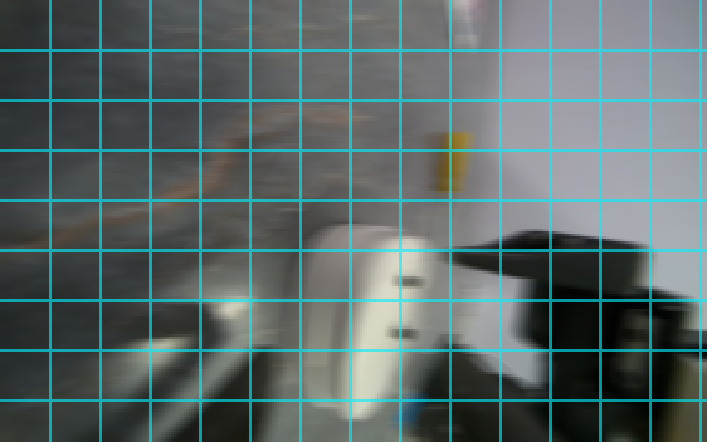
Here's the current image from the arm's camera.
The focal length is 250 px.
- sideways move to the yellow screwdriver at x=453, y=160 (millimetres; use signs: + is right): 114
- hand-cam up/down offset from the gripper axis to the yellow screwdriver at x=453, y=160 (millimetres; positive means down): -12
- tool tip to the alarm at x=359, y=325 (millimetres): 15
